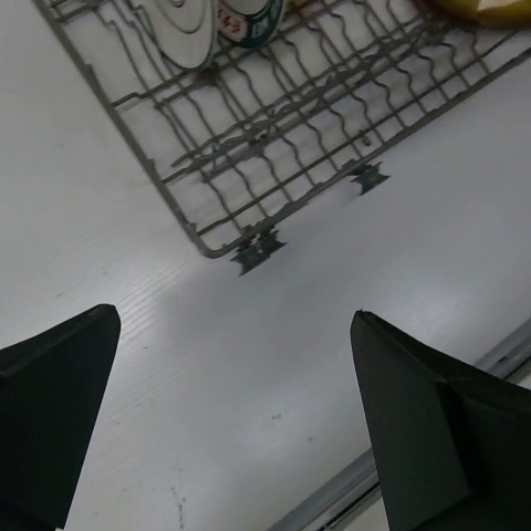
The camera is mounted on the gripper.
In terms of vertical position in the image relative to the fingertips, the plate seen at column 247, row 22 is further up.
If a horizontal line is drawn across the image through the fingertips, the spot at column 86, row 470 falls below it.
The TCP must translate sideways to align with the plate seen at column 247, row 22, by 0.002 m right.
